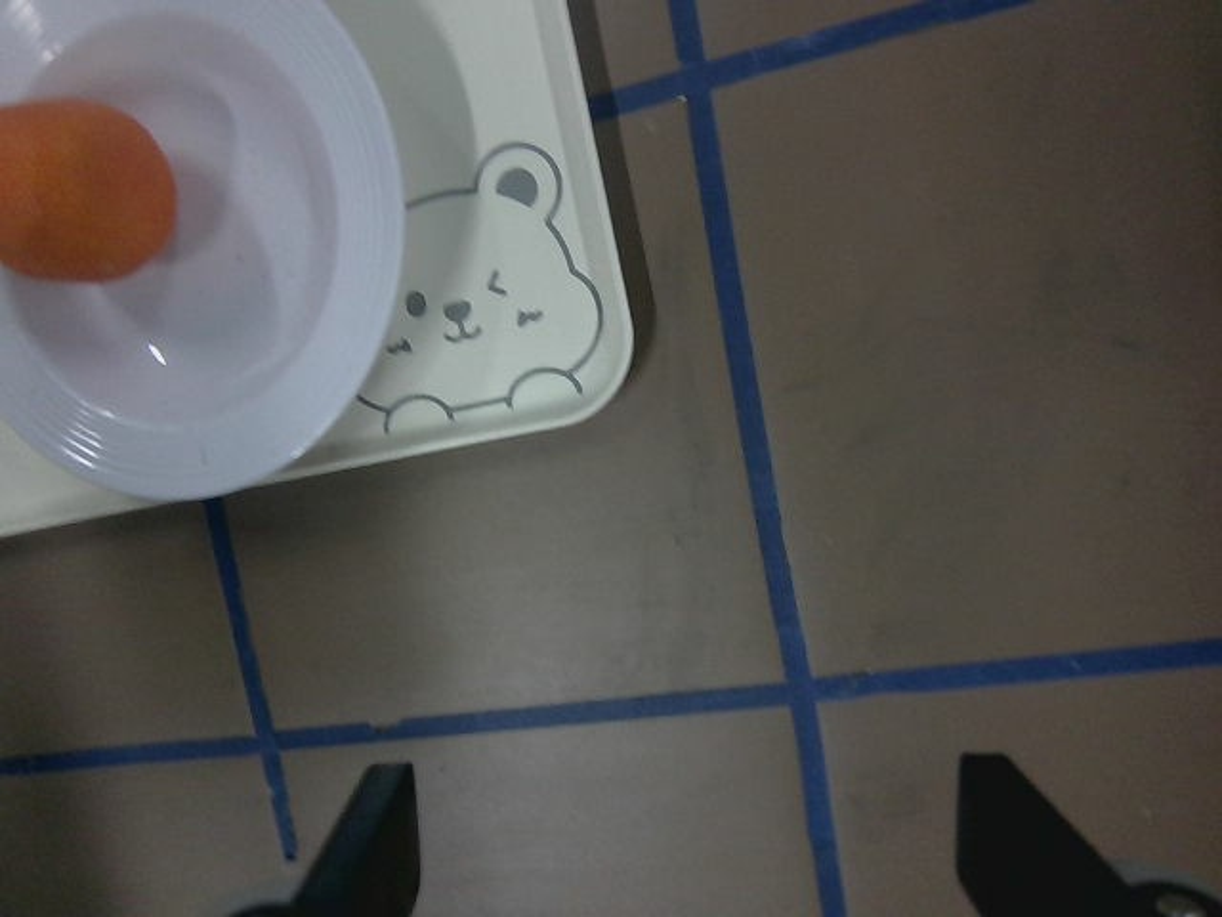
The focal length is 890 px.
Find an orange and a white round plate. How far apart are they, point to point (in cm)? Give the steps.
Orange: at (79, 193), depth: about 32.3 cm
White round plate: at (270, 344), depth: about 37.2 cm
Gap across the image: about 7.1 cm
Depth gap = 37.2 - 32.3 = 4.9 cm
Total distance = sqrt(gap across the image^2 + depth gap^2) = sqrt(7.1^2 + 4.9^2) = 8.6 cm
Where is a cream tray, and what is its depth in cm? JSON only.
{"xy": [535, 228], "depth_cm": 35.3}
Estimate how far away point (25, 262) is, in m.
0.327
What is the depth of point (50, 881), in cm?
43.1
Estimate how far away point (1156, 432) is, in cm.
32.8
